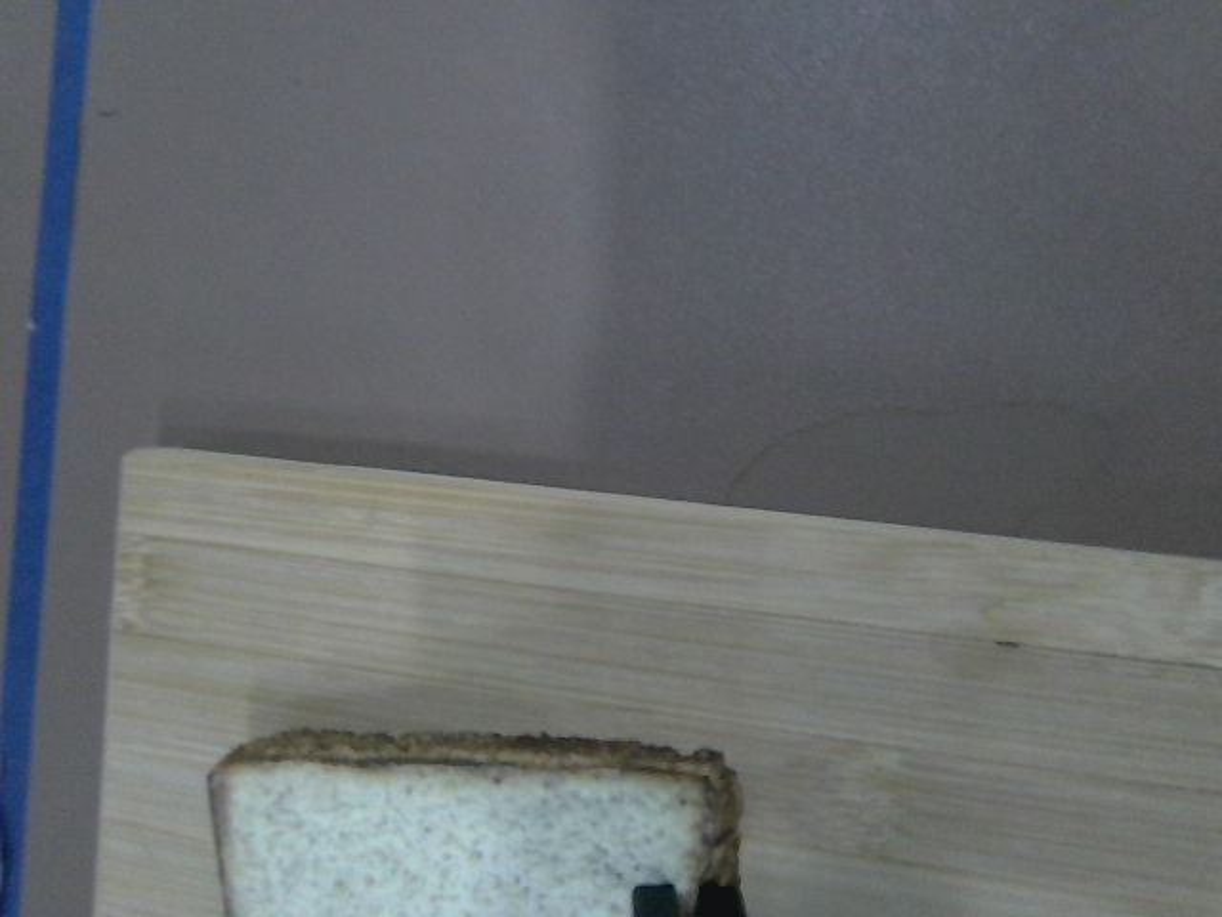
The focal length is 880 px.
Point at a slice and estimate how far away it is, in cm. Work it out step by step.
Position in the image: (461, 843)
Endpoints: (212, 822), (739, 822)
Apparent size = 739 - 212 = 527 px
Actual size ~ 10.1 cm
Distance = focal length * actual size / apparent size = 880 * 10.1 / 527 = 16.9 cm
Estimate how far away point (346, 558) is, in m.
0.19
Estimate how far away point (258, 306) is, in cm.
21.5
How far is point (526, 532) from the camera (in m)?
0.19
